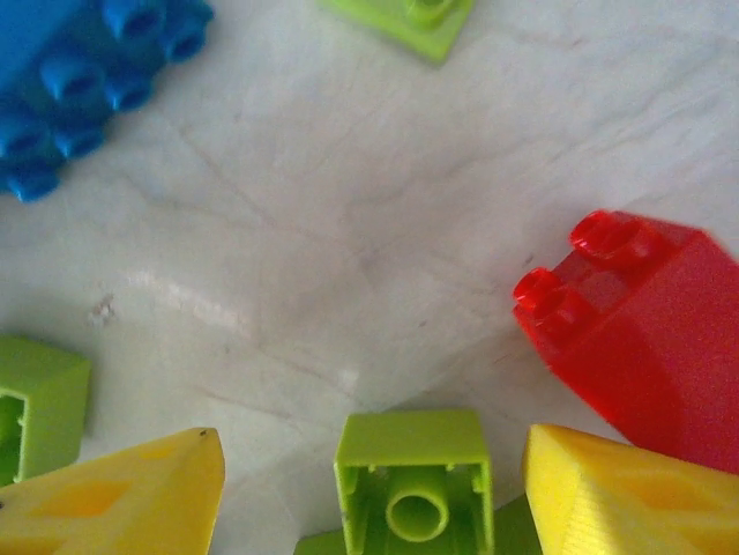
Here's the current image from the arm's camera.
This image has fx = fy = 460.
pixel (x=316, y=349) distance from viewpoint: 11.3cm
pixel (x=570, y=470) depth (from camera): 7.3cm
distance the yellow-green lego at (x=415, y=479) to the red lego at (x=647, y=335): 5.4cm
